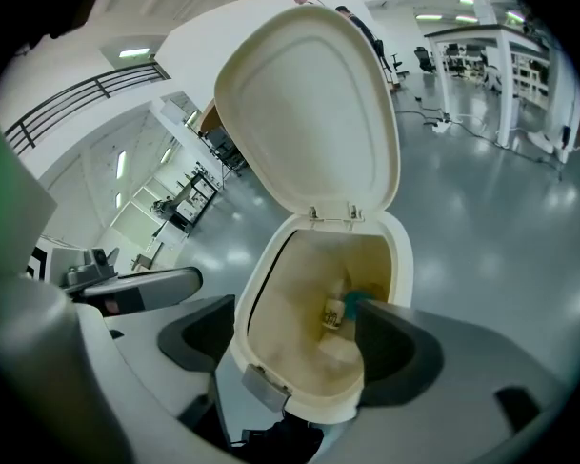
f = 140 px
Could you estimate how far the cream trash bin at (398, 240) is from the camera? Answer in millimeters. 143mm
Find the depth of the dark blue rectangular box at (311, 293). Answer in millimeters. I can't see the dark blue rectangular box here.
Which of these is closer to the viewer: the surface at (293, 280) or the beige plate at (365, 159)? This photo doesn't show any beige plate.
